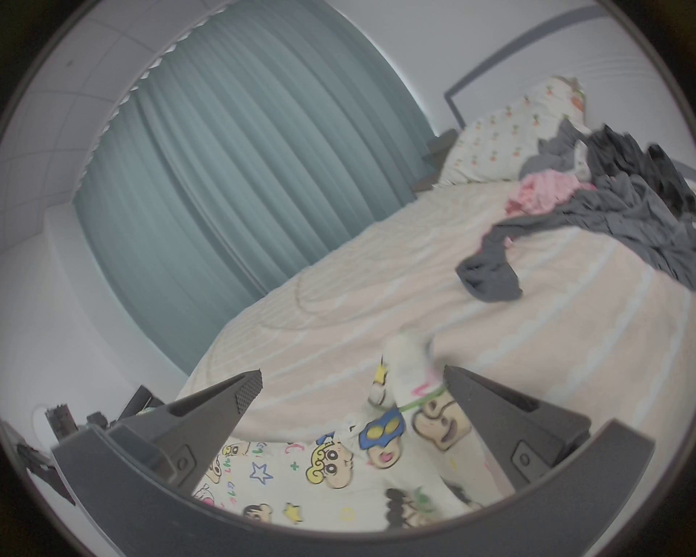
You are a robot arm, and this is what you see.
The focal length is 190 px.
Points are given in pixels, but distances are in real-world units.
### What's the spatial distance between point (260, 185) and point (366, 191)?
0.72 m

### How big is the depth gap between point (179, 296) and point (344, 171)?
0.20 m

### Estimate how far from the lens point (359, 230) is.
1.28 m

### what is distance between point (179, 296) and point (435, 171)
2.38 m

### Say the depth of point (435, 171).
1.22 m

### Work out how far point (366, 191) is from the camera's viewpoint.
1.19 m

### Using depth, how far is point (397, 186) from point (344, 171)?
0.40 m

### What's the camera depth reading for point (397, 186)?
1.24 m

